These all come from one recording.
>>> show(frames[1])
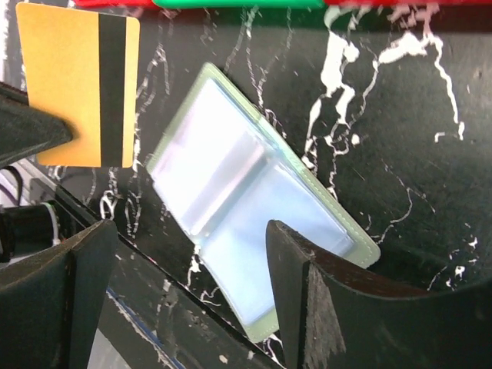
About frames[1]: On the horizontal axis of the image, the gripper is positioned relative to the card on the right.
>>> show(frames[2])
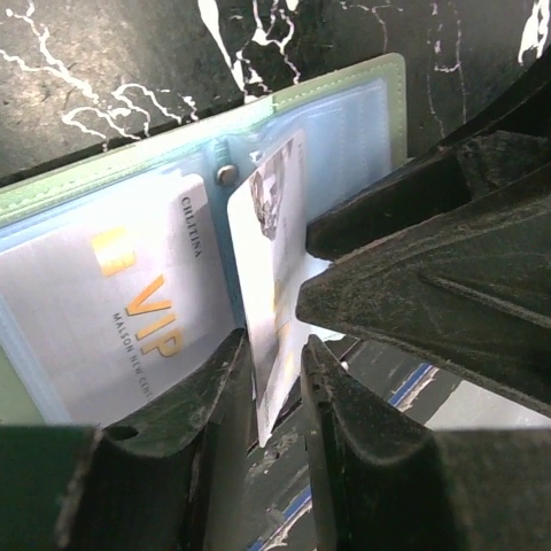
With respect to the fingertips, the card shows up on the left side of the frame.
